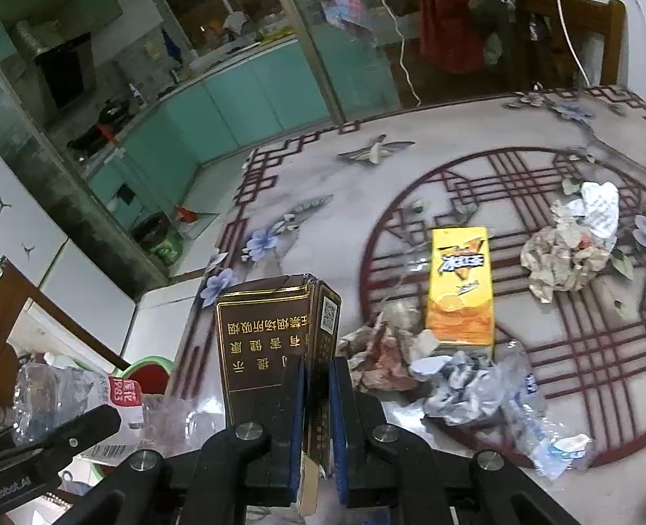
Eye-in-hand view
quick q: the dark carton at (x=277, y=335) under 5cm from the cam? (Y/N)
N.
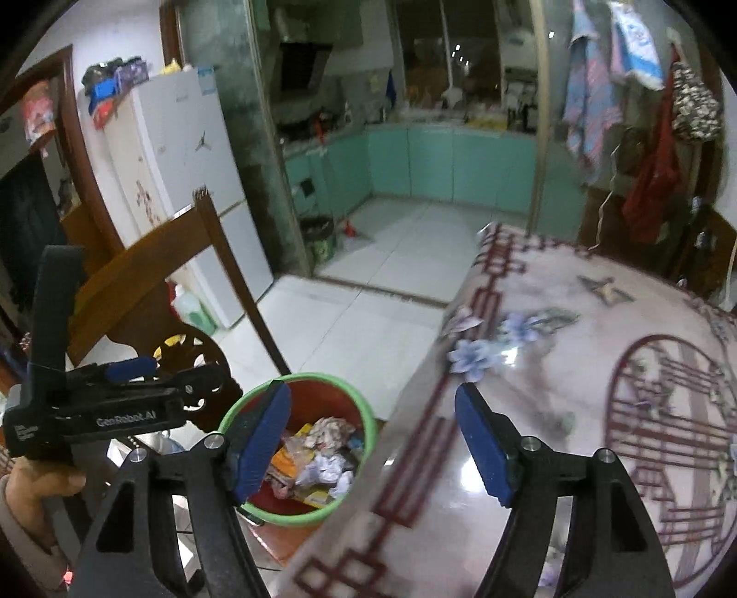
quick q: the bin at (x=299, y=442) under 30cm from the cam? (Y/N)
N.
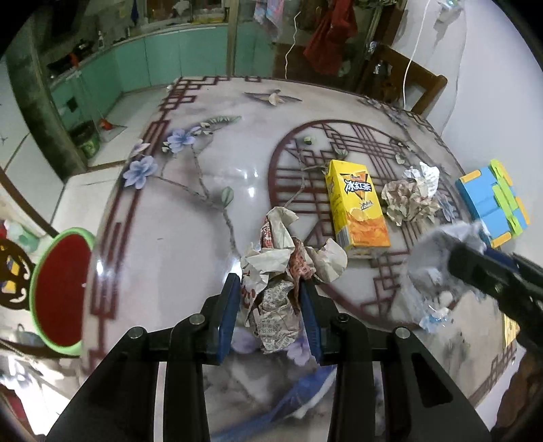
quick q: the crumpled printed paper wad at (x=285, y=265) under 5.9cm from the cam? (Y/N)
N.
